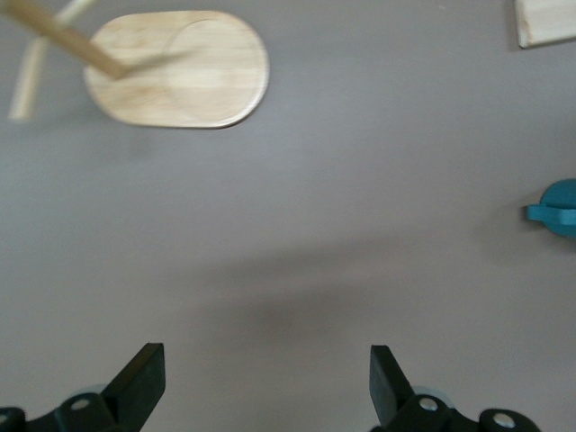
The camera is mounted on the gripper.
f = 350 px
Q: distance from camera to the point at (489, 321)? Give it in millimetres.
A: Its depth is about 475 mm.
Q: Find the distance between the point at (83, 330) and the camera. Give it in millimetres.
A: About 465 mm from the camera.
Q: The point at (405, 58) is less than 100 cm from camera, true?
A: Yes
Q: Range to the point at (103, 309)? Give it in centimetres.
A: It's roughly 46.2 cm from the lens.
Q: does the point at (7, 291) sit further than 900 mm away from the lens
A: No
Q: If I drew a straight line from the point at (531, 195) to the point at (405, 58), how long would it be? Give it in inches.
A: 9.6 in or so.
